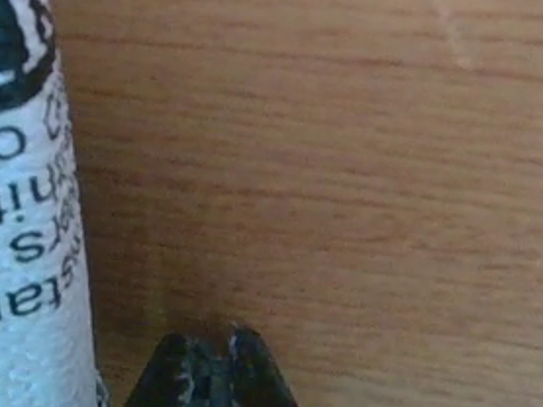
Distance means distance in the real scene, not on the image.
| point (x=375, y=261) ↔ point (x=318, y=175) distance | 0.5 inches |
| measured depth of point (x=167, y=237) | 3.8 inches |
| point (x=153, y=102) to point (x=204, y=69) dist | 0.3 inches |
